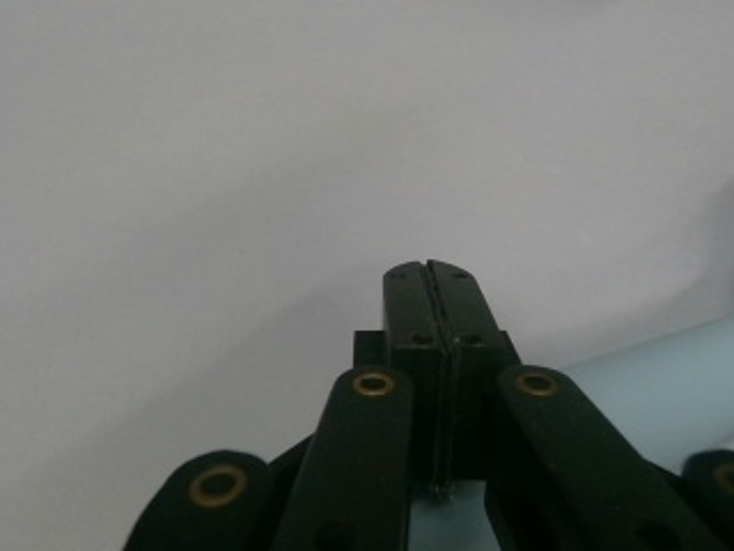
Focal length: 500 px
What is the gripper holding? Its jaws are closed together and nothing can be seen held between them.
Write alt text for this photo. A closed black robot gripper above a plain pale surface, with a smooth light blue object at the lower right.
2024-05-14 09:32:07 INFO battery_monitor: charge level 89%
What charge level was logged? 89%
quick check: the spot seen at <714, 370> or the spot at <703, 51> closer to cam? The spot seen at <714, 370>, it seems.
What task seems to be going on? Unclear; the gripper is closed over a plain surface
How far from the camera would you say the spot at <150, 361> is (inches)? Around 5.0 inches.
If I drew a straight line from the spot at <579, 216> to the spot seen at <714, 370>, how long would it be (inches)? The distance is about 2.3 inches.
